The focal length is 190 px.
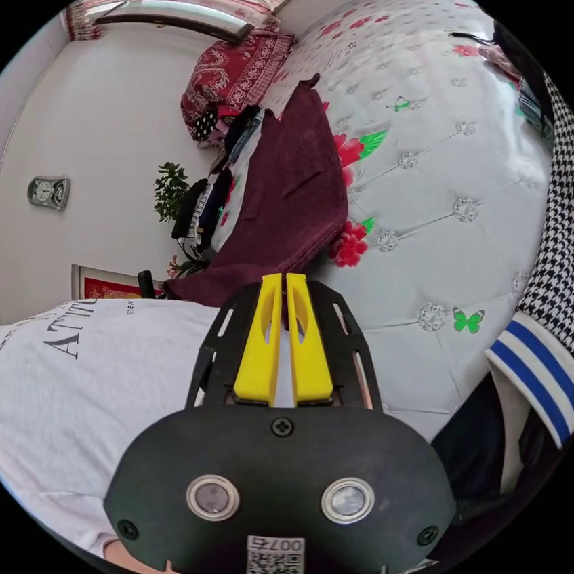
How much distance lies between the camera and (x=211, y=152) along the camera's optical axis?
1406mm

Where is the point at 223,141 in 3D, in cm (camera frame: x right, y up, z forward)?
(-48.3, 113.0, 117.0)

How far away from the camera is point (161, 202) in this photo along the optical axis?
107.8 cm

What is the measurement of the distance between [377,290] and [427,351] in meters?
0.10

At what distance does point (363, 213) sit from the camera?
282mm

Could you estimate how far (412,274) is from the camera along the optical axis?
0.698 feet

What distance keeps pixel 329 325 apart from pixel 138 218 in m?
1.91

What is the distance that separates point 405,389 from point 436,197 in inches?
9.63

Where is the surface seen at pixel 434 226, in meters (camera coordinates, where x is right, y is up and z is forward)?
(0.189, 0.073, 0.193)

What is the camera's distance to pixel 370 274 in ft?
0.85

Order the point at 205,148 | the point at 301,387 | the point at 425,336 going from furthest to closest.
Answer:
the point at 205,148 → the point at 425,336 → the point at 301,387

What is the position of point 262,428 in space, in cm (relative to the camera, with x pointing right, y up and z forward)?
(-0.6, -4.0, 4.5)

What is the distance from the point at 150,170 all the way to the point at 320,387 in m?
1.97

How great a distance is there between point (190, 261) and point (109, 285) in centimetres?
102.8

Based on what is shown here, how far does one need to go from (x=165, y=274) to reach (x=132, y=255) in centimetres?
37.8

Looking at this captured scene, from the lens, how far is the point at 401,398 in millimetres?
189

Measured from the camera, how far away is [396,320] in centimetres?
22.0

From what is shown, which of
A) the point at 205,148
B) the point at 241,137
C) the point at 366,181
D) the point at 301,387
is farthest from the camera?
the point at 205,148

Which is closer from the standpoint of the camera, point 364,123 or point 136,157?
point 364,123

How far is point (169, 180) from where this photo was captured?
3.395ft

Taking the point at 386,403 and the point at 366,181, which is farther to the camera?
the point at 366,181

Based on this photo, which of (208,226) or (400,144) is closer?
(400,144)

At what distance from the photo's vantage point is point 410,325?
0.20 meters
